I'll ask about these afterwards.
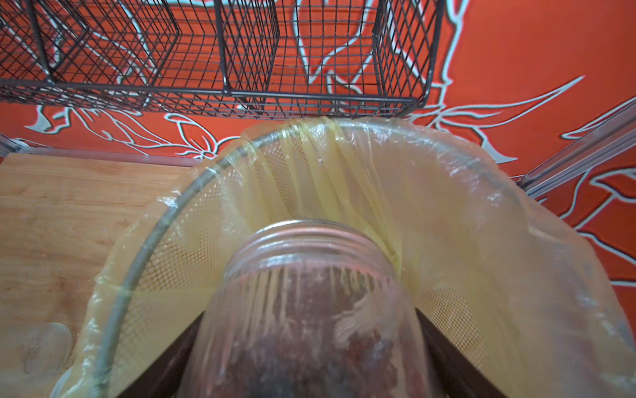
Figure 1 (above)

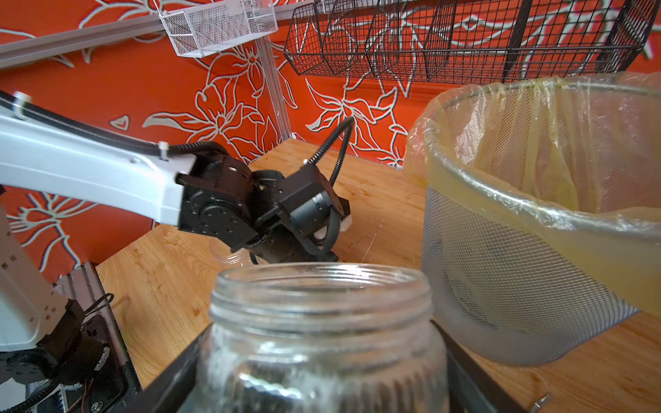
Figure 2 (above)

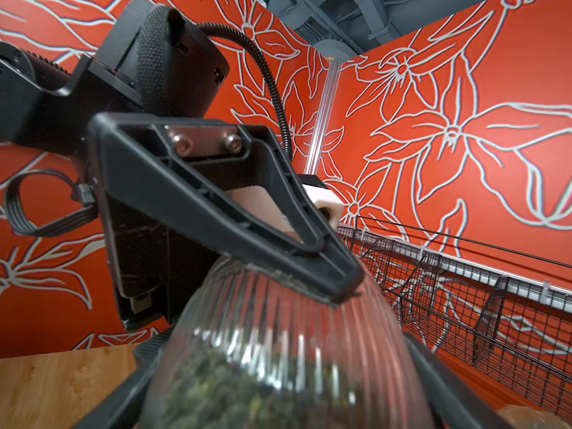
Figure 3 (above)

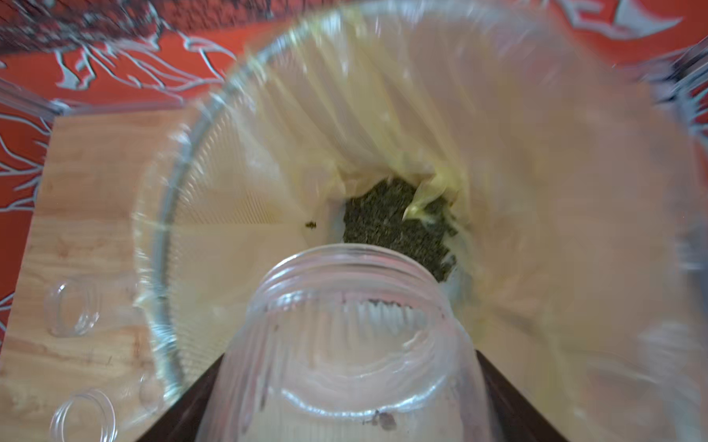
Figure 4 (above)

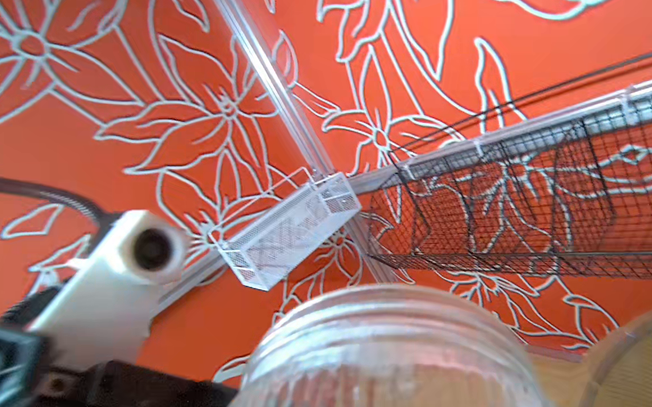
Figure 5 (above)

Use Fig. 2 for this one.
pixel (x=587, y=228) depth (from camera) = 146 millimeters
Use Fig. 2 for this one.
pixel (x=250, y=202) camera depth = 260 millimeters
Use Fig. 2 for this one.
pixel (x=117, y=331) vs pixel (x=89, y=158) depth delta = 256 millimeters
